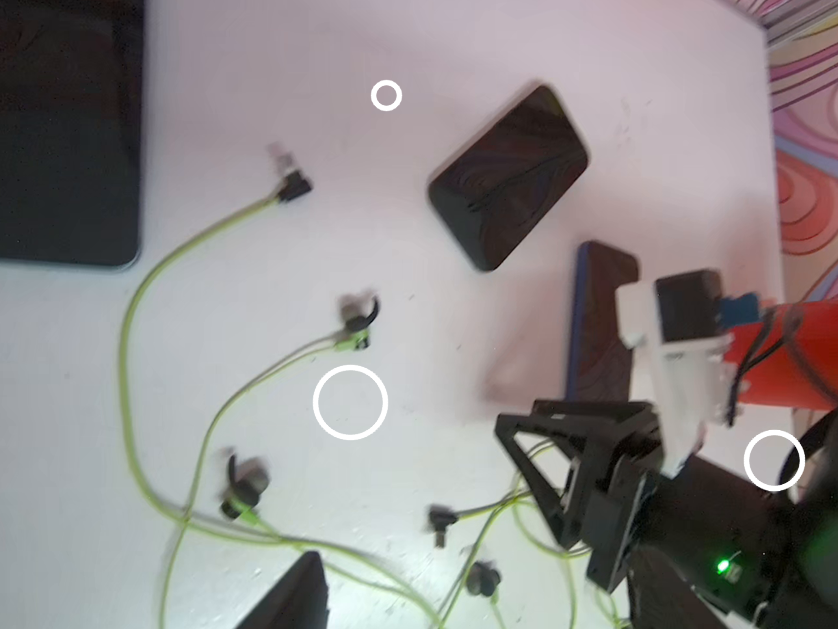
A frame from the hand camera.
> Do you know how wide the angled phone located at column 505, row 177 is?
Roughly 74mm.
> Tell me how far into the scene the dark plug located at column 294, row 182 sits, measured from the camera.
Roughly 241mm.
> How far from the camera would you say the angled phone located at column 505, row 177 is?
Roughly 323mm.
